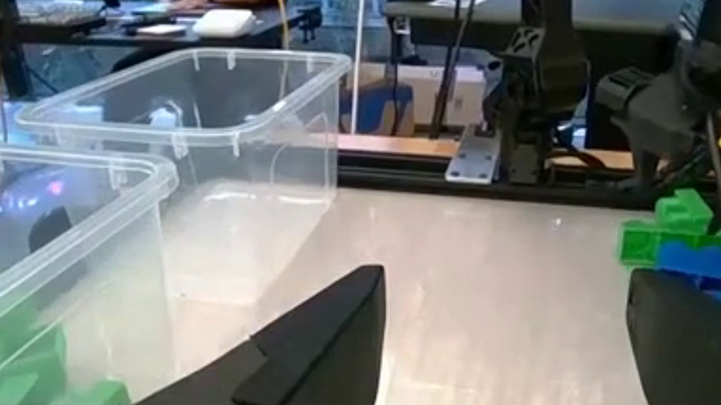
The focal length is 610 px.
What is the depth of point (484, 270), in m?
0.522
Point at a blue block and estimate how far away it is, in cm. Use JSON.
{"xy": [706, 266], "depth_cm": 47.5}
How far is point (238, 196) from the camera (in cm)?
43.1
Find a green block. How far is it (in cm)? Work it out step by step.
Location: (682, 210)
Edge pixels: (656, 210), (710, 210)
Size in the image = 710 − 656 = 54 px
True size ≈ 4.6 cm
Distance from the camera = focal length × true size ÷ size in the image = 610 × 4.6 ÷ 54 = 52.0 cm
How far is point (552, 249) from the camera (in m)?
0.556
